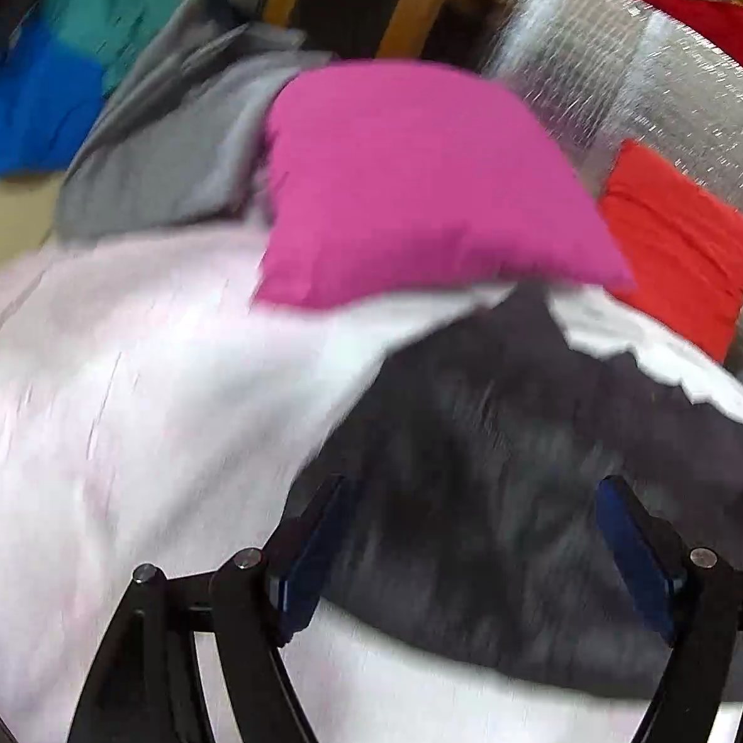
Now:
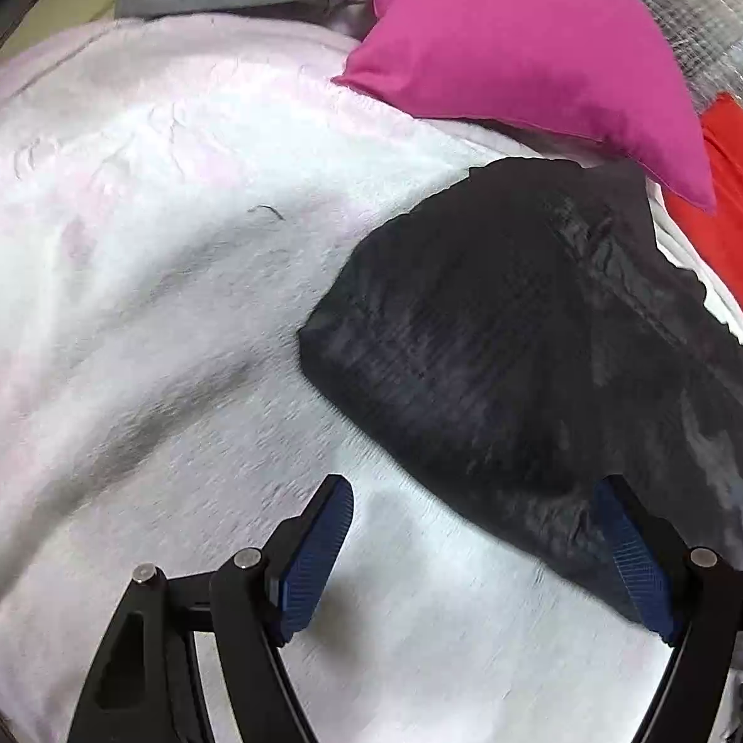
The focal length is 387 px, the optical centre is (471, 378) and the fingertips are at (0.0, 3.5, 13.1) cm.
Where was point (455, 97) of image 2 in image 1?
[353, 287]
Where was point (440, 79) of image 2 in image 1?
[336, 275]
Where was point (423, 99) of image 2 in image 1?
[326, 297]
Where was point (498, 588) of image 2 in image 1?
[471, 682]
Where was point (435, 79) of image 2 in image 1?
[331, 277]
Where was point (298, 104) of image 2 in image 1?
[226, 332]
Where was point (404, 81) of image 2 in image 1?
[306, 289]
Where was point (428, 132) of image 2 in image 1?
[336, 338]
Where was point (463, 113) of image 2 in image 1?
[367, 290]
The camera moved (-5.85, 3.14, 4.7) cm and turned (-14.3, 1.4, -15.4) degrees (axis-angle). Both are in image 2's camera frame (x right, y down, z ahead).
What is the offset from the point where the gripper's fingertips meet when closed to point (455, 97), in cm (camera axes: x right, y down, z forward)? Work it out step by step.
Match in image 1: (353, 287)
Lens distortion: noticeable, but triangulation still works here
With the camera's turn undone = (353, 287) rotated by (14.3, -1.4, 15.4) degrees = (375, 142)
Parallax in x = 375 - 455 = -80 px
Pixels from centre = 375 - 471 = -96 px
Depth = (focal length * move right - pixels from centre * move ahead) / parallax = (387 * (-5.85) - (-96) * 4.7) / (-80) = (-2263.95 - (-451.2)) / (-80) = -1812.75 / (-80) = 22.7 cm
Right of the camera ≈ -1.2 cm
Down from the camera ≈ -20.5 cm
From the fingertips = (right, down, depth) - fingertips = (-1.2, -20.5, 22.7) - (0.0, 3.5, 13.1) = (-1.2, -24.0, 9.6) cm
If I closed now, would that point be between the fingertips? no
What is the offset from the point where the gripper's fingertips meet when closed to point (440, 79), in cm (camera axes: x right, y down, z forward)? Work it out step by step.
Match in image 1: (336, 275)
Lens distortion: noticeable, but triangulation still works here
With the camera's turn undone = (336, 275) rotated by (14.3, -1.4, 15.4) degrees = (359, 122)
Parallax in x = 359 - 440 = -81 px
Pixels from centre = 359 - 471 = -112 px
Depth = (focal length * move right - pixels from centre * move ahead) / parallax = (387 * (-5.85) - (-112) * 4.7) / (-81) = (-2263.95 - (-526.4)) / (-81) = -1737.55 / (-81) = 21.5 cm
Right of the camera ≈ -2.2 cm
Down from the camera ≈ -21.4 cm
From the fingertips = (right, down, depth) - fingertips = (-2.2, -21.4, 21.5) - (0.0, 3.5, 13.1) = (-2.2, -24.9, 8.4) cm
If I closed now, would that point be between the fingertips? no
